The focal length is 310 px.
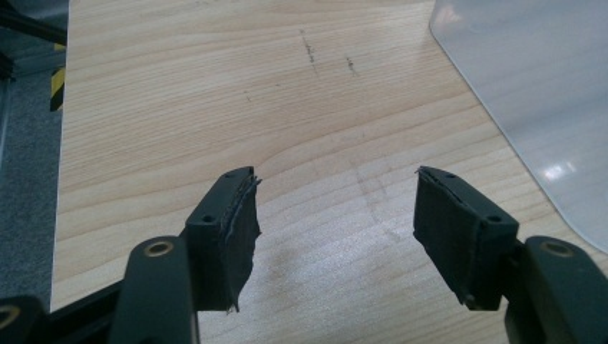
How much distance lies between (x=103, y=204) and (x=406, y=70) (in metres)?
0.18

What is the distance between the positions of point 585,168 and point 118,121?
24.2 centimetres

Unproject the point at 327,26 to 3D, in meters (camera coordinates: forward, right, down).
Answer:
(0.200, 0.016, -0.093)

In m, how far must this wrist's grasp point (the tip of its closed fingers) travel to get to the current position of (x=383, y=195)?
0.04

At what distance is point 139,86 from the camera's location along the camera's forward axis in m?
0.19

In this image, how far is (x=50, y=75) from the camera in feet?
3.35

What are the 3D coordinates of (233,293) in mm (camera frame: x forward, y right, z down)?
(73, -17, 29)

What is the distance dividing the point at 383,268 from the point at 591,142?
0.12 metres

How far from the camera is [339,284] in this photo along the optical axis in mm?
130

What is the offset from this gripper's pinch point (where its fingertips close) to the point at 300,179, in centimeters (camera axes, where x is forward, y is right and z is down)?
(4.0, -1.2, -0.2)

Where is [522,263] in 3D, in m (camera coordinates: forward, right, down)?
(0.065, 0.046, 0.019)

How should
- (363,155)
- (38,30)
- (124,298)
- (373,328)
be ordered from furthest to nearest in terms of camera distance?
(38,30) > (363,155) > (373,328) > (124,298)

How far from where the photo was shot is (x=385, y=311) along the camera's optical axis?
12.4 centimetres

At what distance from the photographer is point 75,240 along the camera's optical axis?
14.5 centimetres

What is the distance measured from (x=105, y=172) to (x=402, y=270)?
0.503 feet

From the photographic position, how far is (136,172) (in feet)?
0.52

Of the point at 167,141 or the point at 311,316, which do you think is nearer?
the point at 311,316

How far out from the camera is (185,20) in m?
0.21

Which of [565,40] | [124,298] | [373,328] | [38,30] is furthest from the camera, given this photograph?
[38,30]

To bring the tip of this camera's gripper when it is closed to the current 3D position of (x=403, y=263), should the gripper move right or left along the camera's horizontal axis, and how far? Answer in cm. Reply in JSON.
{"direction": "right", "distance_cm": 3.2}

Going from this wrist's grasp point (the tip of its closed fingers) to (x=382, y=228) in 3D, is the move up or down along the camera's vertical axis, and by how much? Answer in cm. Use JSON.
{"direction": "down", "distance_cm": 1.9}

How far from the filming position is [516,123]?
0.16 metres

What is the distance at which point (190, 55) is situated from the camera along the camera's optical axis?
0.641 feet

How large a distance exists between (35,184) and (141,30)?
90.6 centimetres

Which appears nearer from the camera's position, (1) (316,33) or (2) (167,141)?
(2) (167,141)

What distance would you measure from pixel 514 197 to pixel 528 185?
0.01m

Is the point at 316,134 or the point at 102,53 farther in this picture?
the point at 102,53
